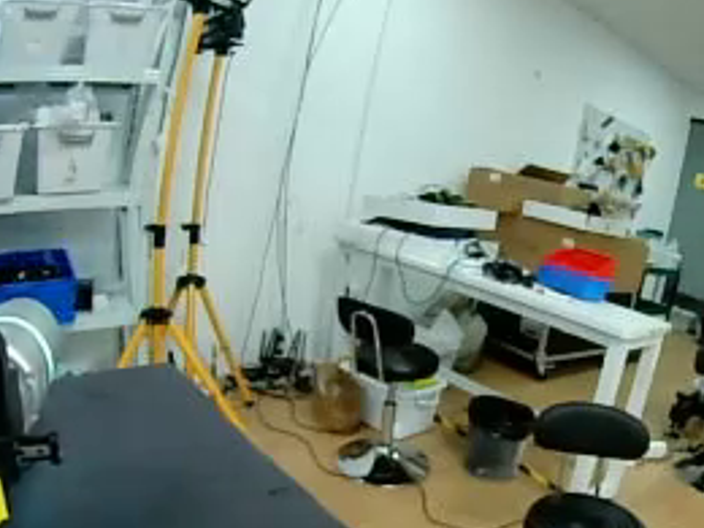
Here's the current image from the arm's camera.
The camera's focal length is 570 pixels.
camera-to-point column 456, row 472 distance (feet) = 6.9
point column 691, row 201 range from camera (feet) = 16.8
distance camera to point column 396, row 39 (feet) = 9.6
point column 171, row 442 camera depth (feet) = 2.2
